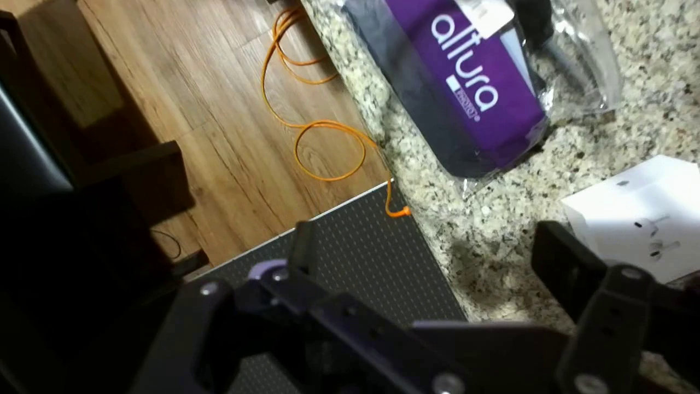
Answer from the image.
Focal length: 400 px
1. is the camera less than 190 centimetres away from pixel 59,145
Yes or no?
yes
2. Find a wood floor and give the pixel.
219,110
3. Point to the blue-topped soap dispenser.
I can't find the blue-topped soap dispenser in this picture.
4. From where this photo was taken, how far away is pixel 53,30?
approx. 118.6 centimetres
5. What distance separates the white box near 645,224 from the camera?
approx. 35.7 centimetres
